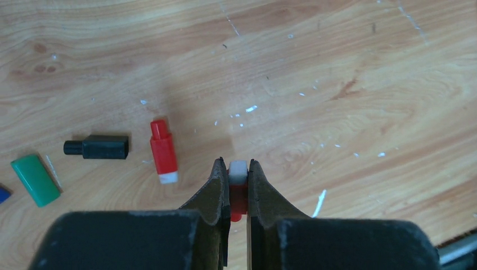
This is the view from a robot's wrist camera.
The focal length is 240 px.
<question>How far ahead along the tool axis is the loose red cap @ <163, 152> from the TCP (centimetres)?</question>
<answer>0.8 centimetres</answer>
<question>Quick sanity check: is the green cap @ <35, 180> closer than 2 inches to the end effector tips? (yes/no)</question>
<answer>no</answer>
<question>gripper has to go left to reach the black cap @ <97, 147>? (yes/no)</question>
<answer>yes</answer>
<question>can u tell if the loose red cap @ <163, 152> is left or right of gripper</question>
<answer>left</answer>
